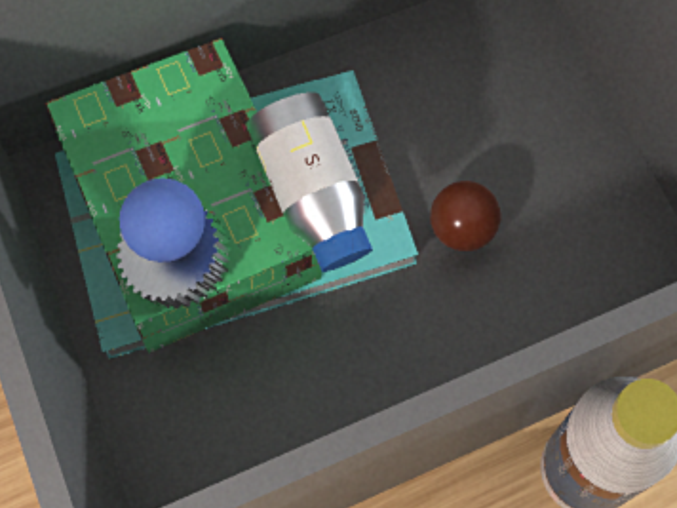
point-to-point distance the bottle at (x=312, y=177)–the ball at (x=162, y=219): 0.085m.
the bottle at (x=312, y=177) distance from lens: 0.629m.
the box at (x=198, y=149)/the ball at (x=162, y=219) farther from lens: The box.
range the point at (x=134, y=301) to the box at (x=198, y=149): 0.096m.
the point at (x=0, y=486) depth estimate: 0.704m.
